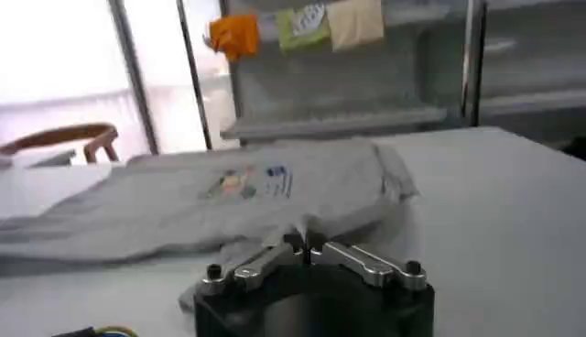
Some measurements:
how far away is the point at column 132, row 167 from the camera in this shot About 66.6 centimeters.
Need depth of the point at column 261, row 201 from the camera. About 42.3 centimeters.
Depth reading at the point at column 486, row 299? About 22.2 centimeters.
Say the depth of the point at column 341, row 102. About 151.9 centimeters.
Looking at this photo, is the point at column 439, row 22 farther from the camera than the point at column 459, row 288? Yes.
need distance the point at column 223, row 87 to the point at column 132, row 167 About 101.0 centimeters.
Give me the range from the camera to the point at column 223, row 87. About 157.6 centimeters.
